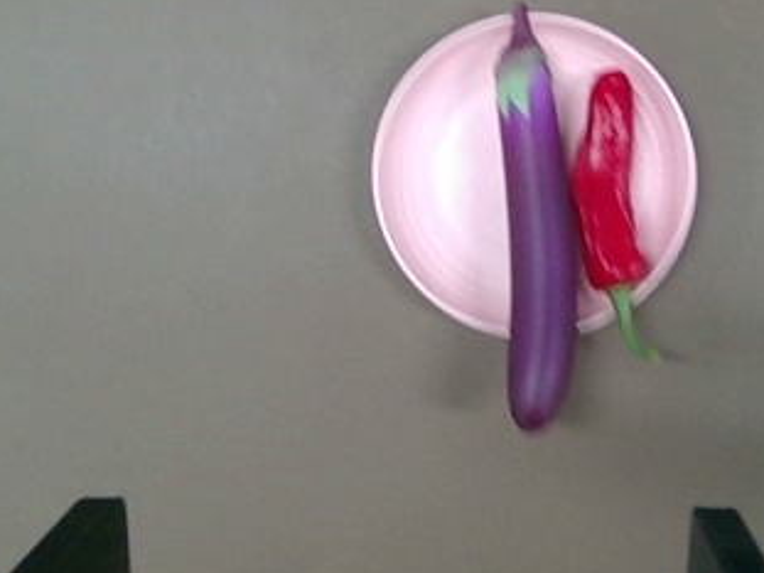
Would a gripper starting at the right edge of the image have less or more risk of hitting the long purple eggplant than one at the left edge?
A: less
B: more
B
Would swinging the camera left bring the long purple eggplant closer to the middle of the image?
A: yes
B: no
B
